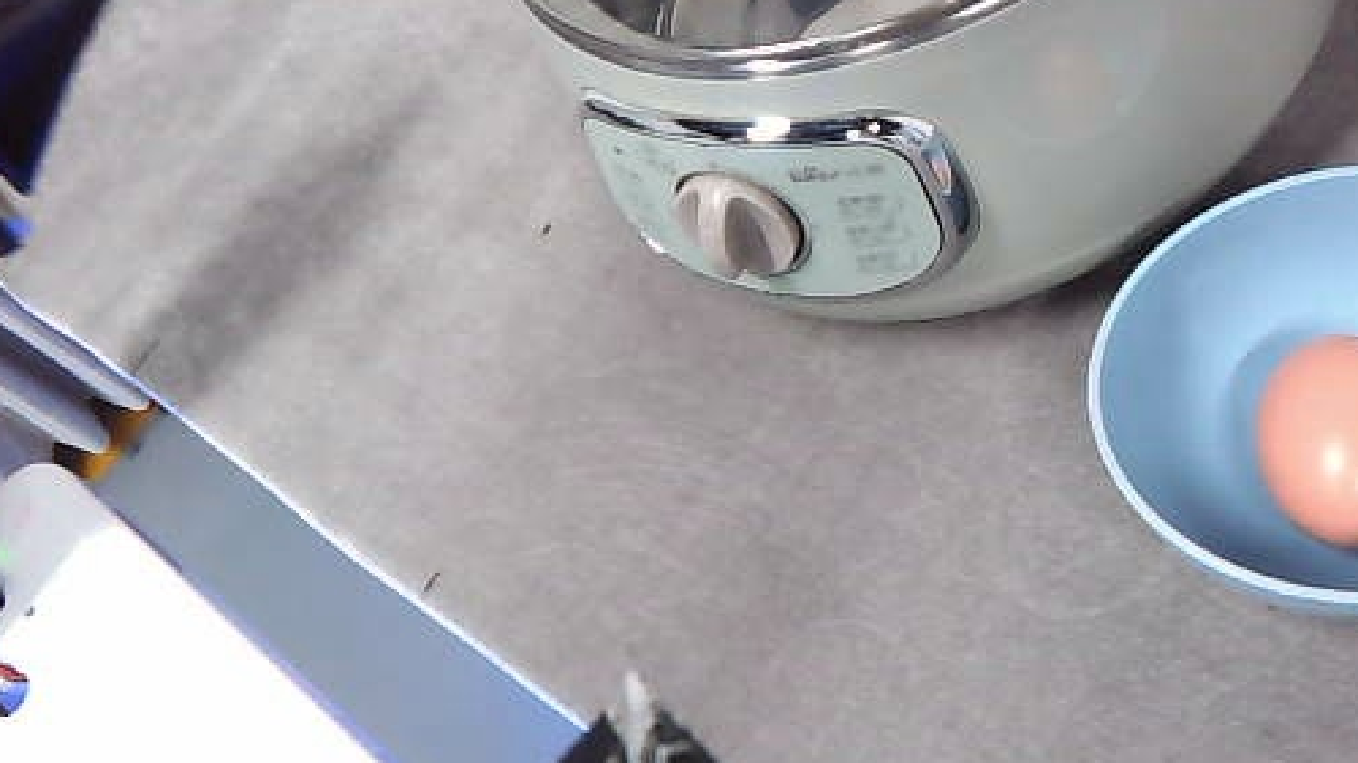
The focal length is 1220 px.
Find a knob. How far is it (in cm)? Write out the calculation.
Position in the image: (740, 224)
Opposite edges: (705, 174), (776, 274)
Apparent size = sqrt((776 - 705)^2 + (274 - 174)^2) = 123 px
True size: about 3.7 cm
Distance from the camera = focal length * true size / apparent size = 1220 * 3.7 / 123 = 36.7 cm
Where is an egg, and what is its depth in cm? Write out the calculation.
Position in the image: (1351, 419)
Opposite edges: (1349, 338), (1349, 547)
Apparent size = 547 - 338 = 209 px
True size: about 5.5 cm
Distance from the camera = focal length * true size / apparent size = 1220 * 5.5 / 209 = 32.1 cm
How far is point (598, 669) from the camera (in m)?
0.409
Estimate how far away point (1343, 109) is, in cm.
38.6
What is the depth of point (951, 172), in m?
0.320
